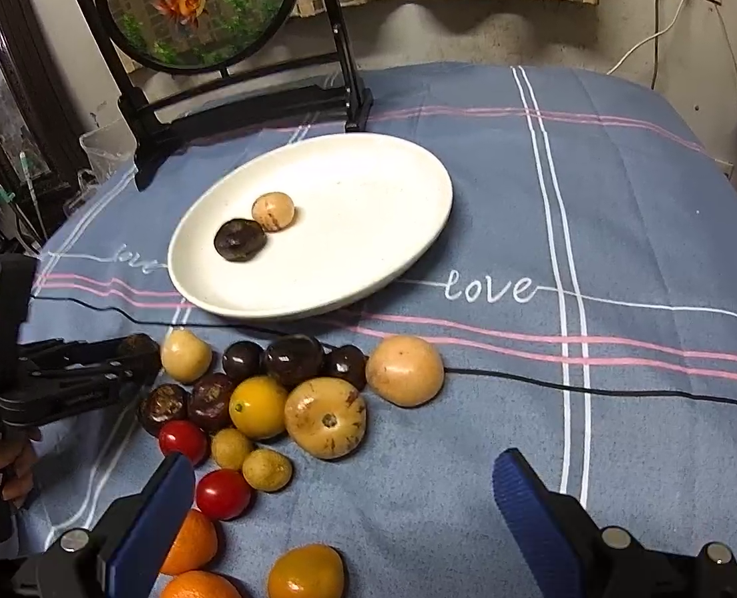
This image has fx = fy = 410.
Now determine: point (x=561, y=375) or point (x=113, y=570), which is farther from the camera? Point (x=561, y=375) is the farther one.
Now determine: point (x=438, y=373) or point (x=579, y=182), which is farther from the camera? Point (x=579, y=182) is the farther one.
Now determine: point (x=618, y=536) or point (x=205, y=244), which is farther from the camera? Point (x=205, y=244) is the farther one.
